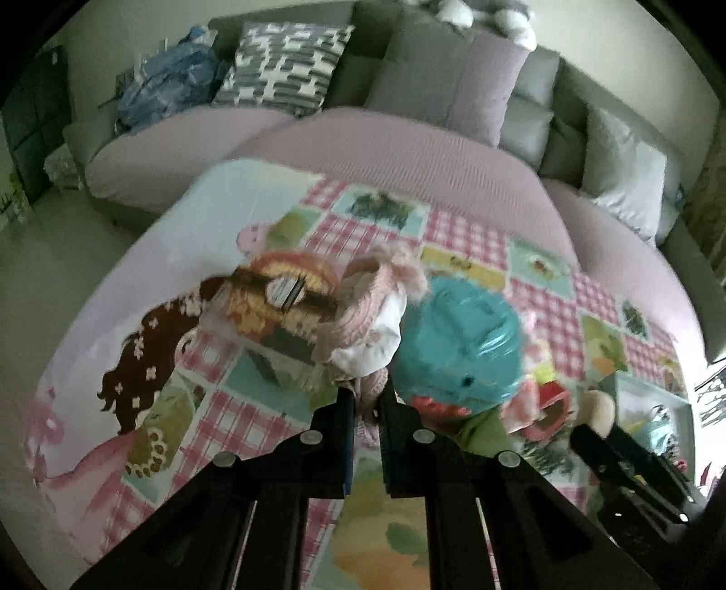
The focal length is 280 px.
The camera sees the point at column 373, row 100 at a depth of 25.7 inches.
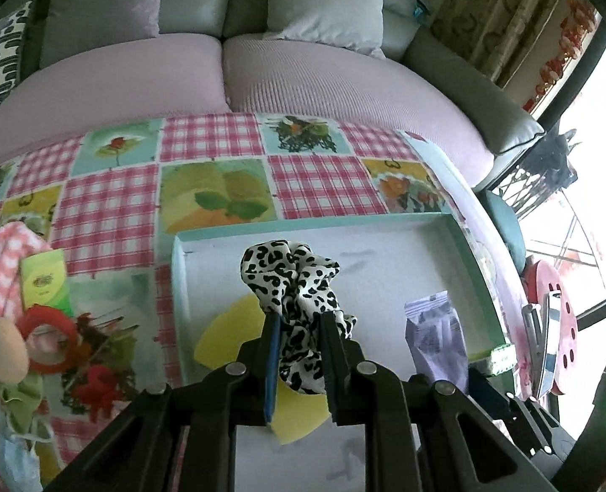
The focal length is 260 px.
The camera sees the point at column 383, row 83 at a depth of 20.9 inches.
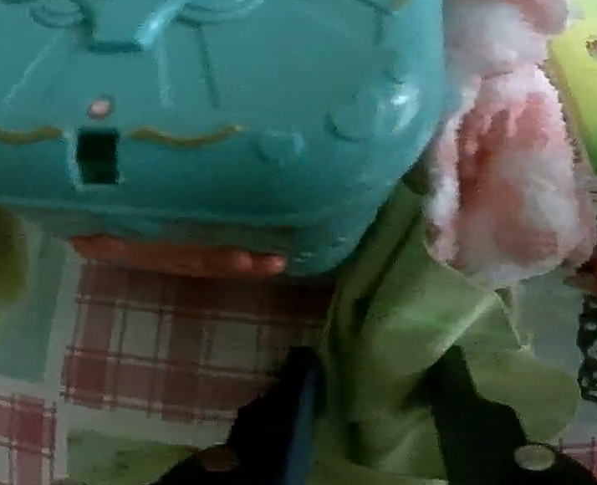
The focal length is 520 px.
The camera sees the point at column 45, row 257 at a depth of 5.6 inches.
